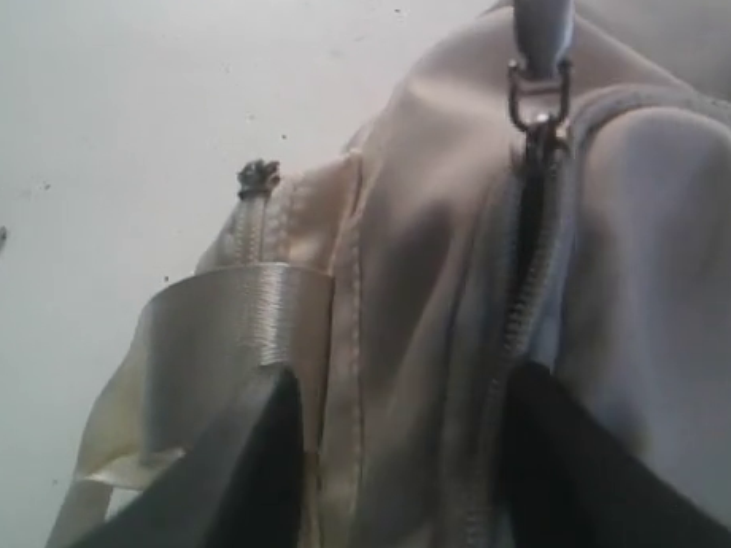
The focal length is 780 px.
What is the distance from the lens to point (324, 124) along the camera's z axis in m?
0.358

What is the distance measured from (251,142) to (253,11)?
80mm

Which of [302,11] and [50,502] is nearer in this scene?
[50,502]

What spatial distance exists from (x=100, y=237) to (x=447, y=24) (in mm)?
199

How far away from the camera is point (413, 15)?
0.395 meters

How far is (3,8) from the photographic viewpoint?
367mm

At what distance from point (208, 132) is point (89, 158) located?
0.051m

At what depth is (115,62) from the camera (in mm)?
361

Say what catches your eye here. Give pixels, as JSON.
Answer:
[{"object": "webbing strap", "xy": [207, 348]}]

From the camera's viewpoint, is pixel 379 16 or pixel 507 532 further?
pixel 379 16

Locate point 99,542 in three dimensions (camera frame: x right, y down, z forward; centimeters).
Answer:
(-2.4, 2.4, 7.5)

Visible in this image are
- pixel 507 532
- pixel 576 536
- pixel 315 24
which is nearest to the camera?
pixel 576 536

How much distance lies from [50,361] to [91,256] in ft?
0.146

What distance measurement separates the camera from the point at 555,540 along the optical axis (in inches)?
3.58

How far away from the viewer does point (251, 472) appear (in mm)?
89

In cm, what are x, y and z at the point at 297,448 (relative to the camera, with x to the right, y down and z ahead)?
(-1.0, 2.5, 11.6)

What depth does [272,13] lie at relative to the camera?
385 mm

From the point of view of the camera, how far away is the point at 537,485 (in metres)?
0.097
